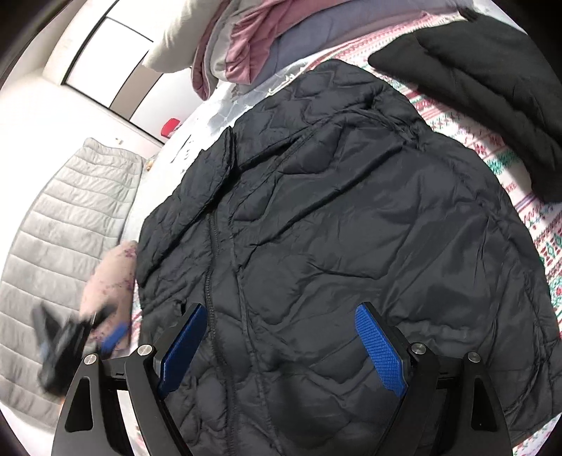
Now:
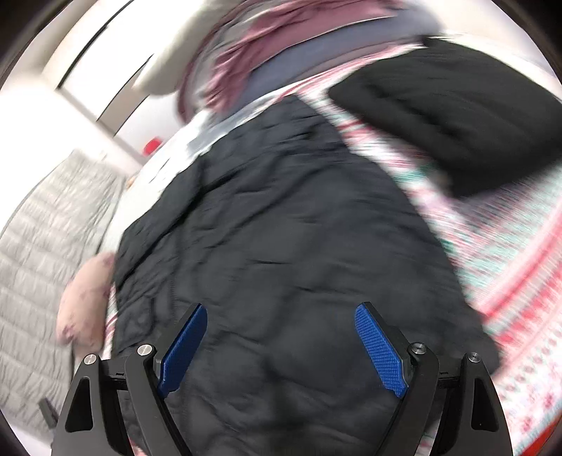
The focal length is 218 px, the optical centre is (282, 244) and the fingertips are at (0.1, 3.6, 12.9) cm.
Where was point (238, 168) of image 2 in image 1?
[282, 143]
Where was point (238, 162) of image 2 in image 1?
[281, 135]
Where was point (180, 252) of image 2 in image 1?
[212, 245]
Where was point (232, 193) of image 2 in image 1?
[279, 174]
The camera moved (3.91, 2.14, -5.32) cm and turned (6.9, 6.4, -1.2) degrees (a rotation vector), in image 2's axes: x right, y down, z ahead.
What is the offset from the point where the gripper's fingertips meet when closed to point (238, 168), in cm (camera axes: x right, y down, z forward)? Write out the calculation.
Match in image 1: (282, 143)
Lens distortion: too large to triangulate
Depth ~ 31.4 cm
Right of the camera ~ -6.7 cm
Down from the camera ~ -11.6 cm
From the fingertips = (right, down, depth) - fingertips = (-6.7, -11.6, 31.4) - (0.1, 3.6, 12.9) = (-6.8, -15.2, 18.5) cm
Between the fingers? no
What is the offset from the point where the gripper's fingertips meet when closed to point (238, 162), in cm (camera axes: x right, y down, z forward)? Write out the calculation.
Match in image 1: (281, 135)
Lens distortion: too large to triangulate
Depth ~ 32.3 cm
Right of the camera ~ -6.9 cm
Down from the camera ~ -13.0 cm
From the fingertips = (right, down, depth) - fingertips = (-6.9, -13.0, 32.3) - (0.1, 3.6, 12.9) = (-7.0, -16.6, 19.4) cm
Between the fingers? no
